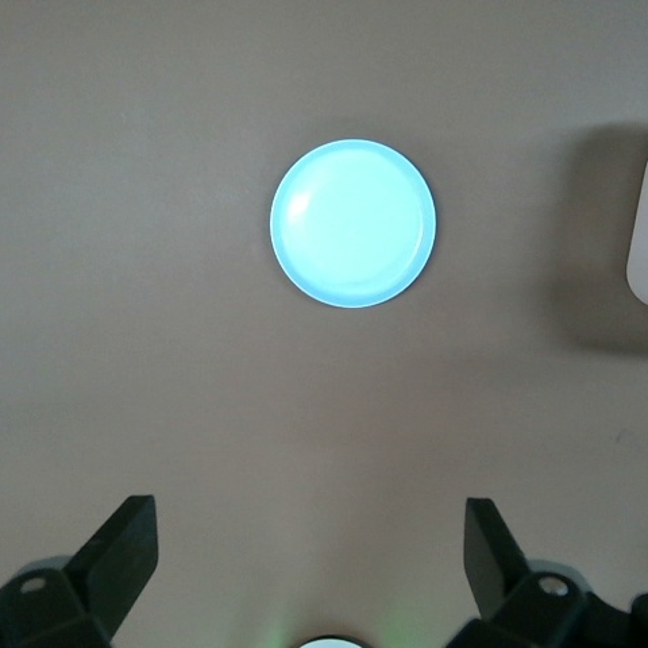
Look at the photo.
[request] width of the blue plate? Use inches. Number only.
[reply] 7.3
